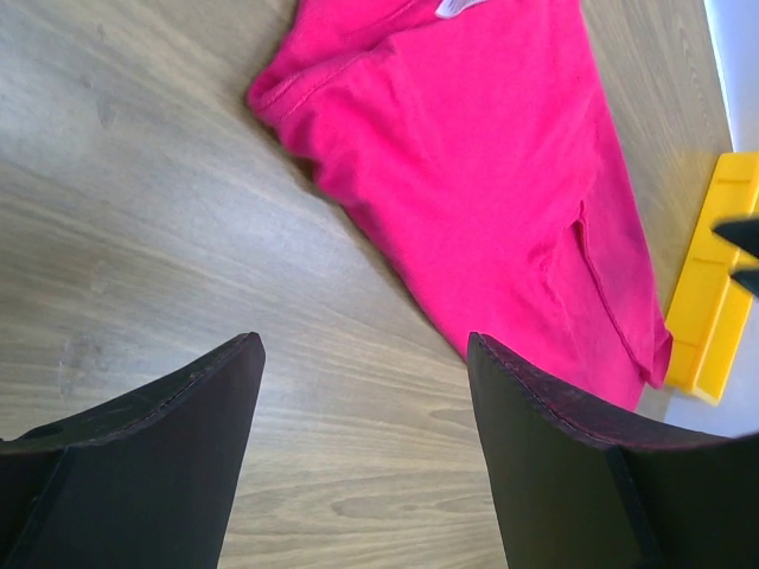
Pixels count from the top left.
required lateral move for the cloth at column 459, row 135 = Right
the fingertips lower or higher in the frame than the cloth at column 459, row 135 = Lower
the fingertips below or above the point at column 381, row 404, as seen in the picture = Above
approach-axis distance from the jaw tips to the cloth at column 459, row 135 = 16.4 cm
